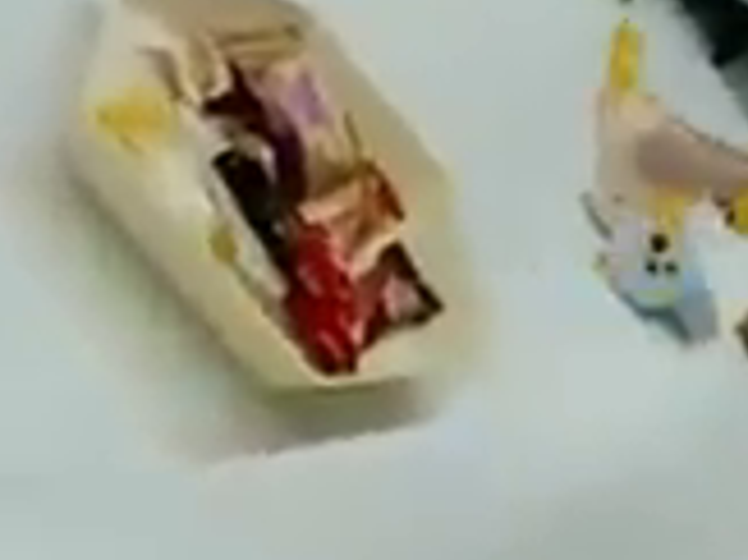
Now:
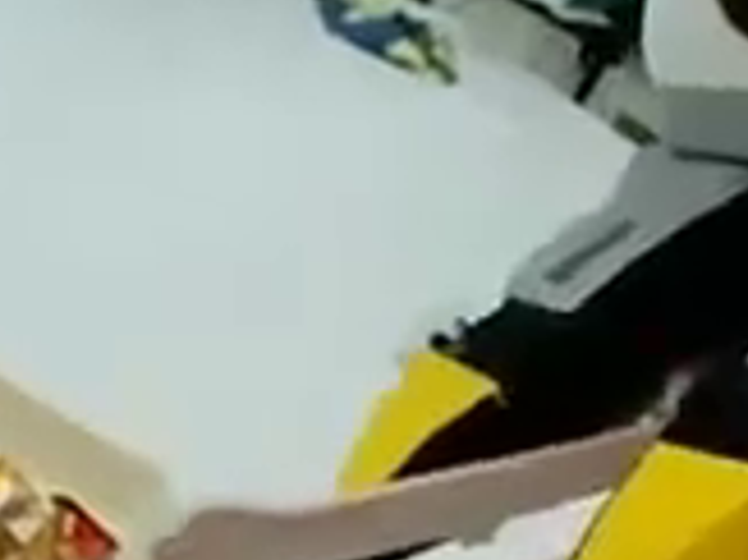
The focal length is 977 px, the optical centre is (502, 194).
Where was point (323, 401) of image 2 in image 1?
[530, 194]
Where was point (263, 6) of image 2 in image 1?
out of view
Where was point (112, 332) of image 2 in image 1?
[393, 67]
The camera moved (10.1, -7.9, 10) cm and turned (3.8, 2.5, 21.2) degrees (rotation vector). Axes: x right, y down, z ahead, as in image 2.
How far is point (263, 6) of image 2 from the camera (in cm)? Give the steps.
Same point in image 1: out of view, so can't triangulate
Depth by eye ≈ 126.1 cm
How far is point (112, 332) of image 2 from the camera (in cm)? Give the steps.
Same point in image 1: (393, 67)
Lens distortion: too large to triangulate
Depth by eye ≈ 49.1 cm
